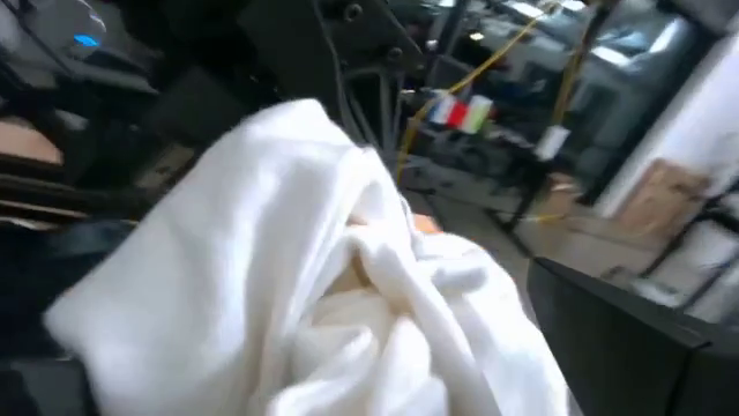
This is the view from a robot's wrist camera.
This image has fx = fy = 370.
How far away from the viewer does the white cloth at [209, 327] sit? Give it in cm. 6.6 centimeters
Horizontal alignment with the white cloth at [209, 327] requires moving which way, left or right? Left
